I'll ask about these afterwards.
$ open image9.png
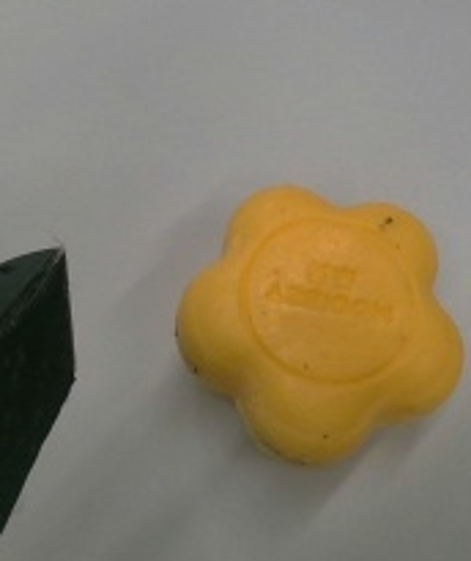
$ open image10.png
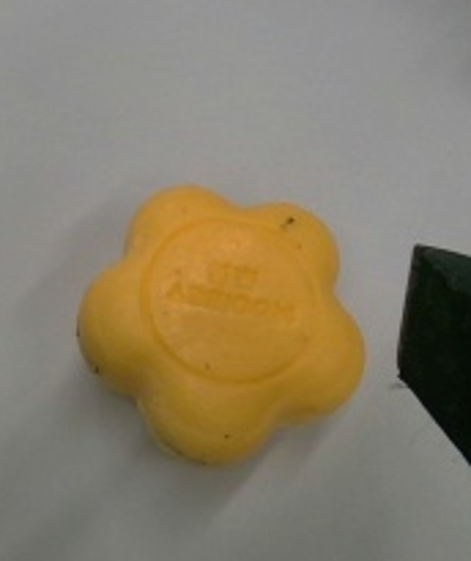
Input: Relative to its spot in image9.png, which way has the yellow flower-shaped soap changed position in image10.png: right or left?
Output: Left
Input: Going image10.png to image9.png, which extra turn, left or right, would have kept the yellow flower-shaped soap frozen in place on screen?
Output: Right
